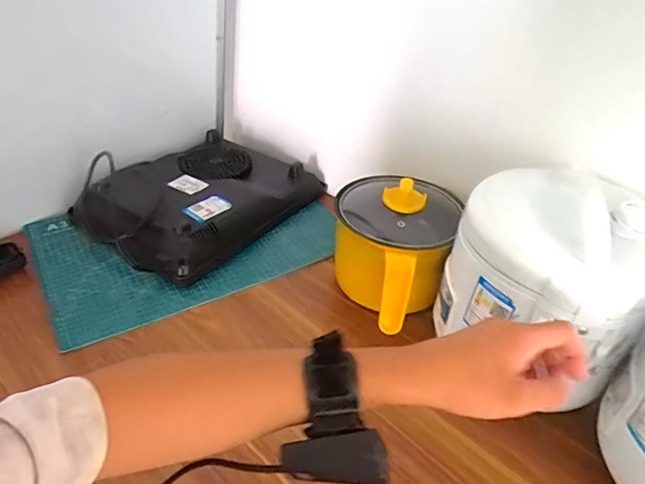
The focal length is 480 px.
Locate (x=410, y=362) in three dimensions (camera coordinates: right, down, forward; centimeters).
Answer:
(6.2, 8.5, 34.0)

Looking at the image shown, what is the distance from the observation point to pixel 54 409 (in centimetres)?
29.4

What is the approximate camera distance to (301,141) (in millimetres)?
1205

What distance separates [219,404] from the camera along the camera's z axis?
0.335 metres

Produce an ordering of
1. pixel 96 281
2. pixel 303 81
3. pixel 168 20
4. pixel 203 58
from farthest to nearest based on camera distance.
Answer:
1. pixel 303 81
2. pixel 203 58
3. pixel 96 281
4. pixel 168 20

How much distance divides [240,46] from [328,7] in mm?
252

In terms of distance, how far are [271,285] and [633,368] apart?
0.433 m

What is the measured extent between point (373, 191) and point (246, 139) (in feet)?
1.605

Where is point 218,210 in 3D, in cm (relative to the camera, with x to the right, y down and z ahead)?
(-15.7, -4.7, 73.0)

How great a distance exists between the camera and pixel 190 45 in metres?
0.719

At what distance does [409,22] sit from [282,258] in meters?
0.731

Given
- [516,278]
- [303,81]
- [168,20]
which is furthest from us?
[303,81]

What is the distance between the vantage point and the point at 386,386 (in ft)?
1.090

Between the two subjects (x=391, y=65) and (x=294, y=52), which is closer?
(x=294, y=52)

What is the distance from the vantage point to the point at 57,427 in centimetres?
29.1

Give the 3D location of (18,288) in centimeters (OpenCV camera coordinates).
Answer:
(-43.7, 6.6, 69.5)

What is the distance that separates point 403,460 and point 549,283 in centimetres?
22.1

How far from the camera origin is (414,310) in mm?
628

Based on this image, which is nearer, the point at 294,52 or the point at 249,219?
the point at 249,219

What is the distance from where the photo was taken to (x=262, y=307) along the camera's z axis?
0.680 meters

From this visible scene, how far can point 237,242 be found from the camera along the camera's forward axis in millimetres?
788

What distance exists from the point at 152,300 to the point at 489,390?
49.4cm
